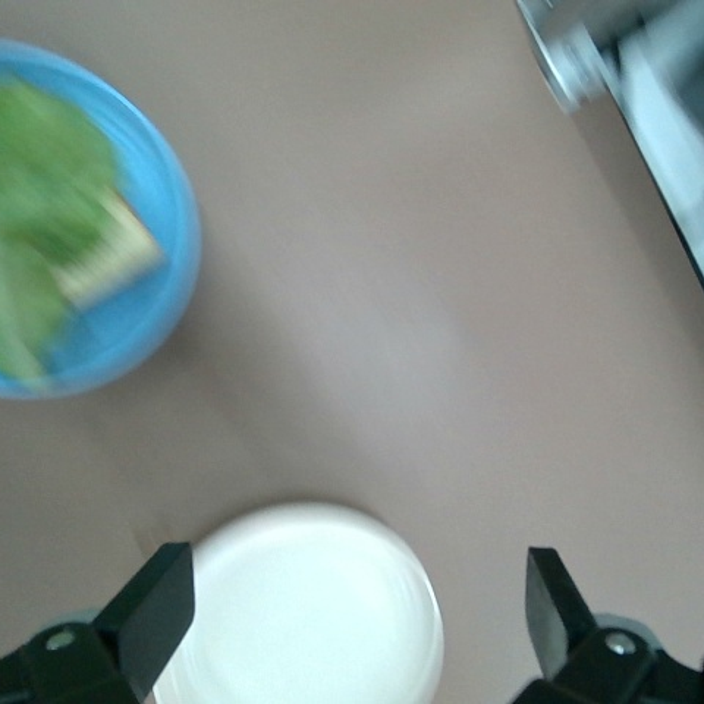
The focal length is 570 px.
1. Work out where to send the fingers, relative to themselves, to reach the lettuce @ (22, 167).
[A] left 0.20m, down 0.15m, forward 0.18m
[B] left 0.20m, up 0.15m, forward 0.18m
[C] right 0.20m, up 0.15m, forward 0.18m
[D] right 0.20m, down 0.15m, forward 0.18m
B
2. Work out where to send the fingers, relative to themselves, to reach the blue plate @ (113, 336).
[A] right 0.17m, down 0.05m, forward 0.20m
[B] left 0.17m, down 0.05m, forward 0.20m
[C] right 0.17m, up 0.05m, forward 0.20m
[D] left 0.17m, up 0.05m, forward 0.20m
D
